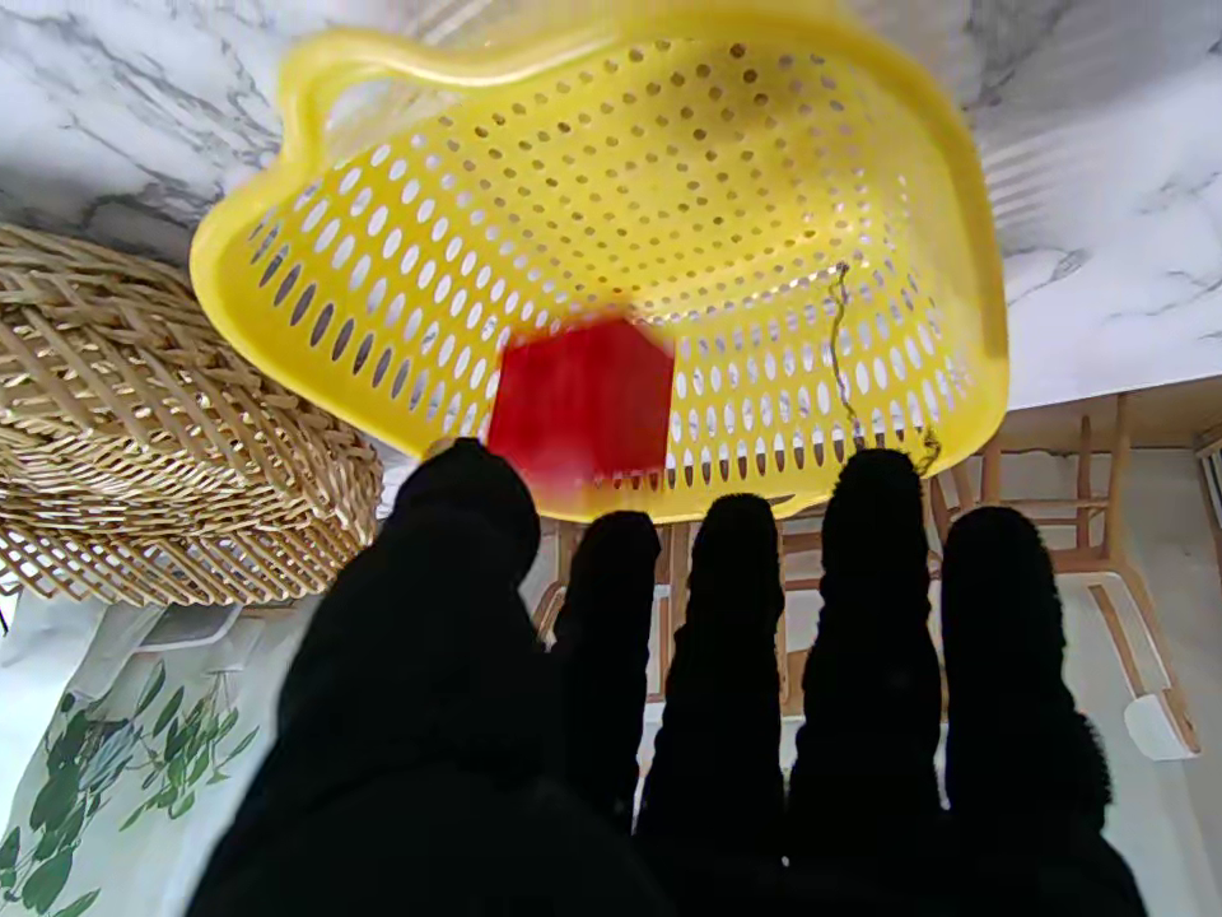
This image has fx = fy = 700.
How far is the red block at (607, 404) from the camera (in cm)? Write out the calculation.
Real span ~ 5.6 cm
Endpoints: (496, 394), (669, 410)
Span in the image = sqrt((669 - 496)**2 + (410 - 394)**2) = 174 px
Distance = focal length * real span / span in the image = 700 * 5.6 / 174 = 22.5 cm
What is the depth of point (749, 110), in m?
0.173
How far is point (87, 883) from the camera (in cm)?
73.0
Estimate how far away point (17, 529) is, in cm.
38.3
